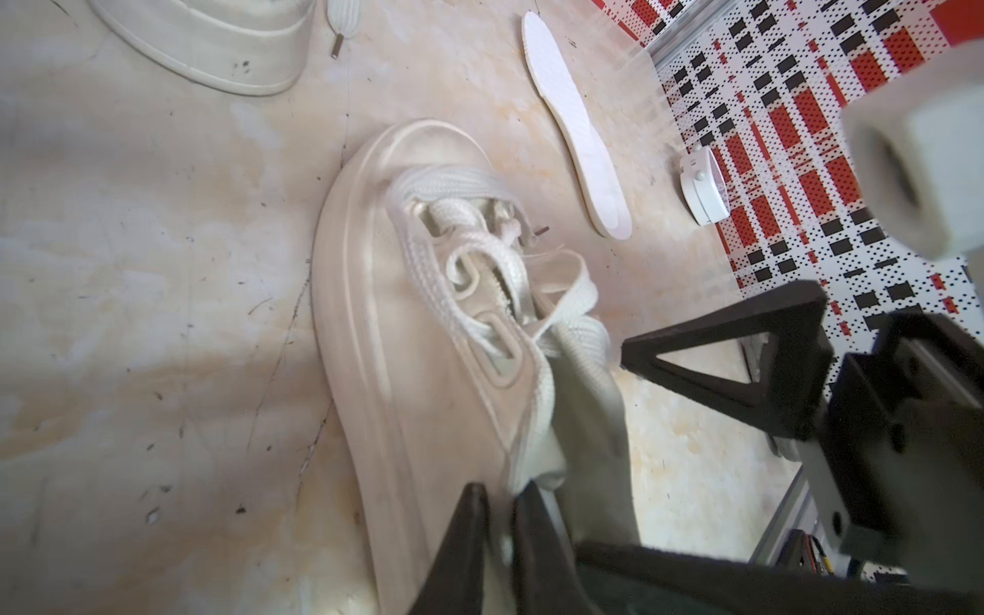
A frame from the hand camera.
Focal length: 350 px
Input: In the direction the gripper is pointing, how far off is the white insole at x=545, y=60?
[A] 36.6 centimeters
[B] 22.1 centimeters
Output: [A] 36.6 centimeters
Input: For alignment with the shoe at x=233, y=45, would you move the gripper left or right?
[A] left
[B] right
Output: [A] left
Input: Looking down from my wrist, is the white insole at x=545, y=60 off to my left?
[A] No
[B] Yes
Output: [A] No
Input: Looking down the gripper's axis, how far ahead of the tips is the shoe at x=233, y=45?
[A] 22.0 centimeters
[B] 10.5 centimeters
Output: [B] 10.5 centimeters
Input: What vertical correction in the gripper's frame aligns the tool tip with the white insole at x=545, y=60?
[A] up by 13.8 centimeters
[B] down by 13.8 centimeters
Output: [A] up by 13.8 centimeters
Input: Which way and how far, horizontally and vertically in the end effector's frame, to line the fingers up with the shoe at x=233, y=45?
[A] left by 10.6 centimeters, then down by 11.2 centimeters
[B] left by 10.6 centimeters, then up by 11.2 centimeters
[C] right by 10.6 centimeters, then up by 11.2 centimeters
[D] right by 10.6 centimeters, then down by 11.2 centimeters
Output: [B] left by 10.6 centimeters, then up by 11.2 centimeters
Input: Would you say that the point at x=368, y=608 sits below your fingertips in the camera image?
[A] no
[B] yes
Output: [B] yes
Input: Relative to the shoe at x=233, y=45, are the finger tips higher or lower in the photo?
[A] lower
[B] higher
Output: [A] lower
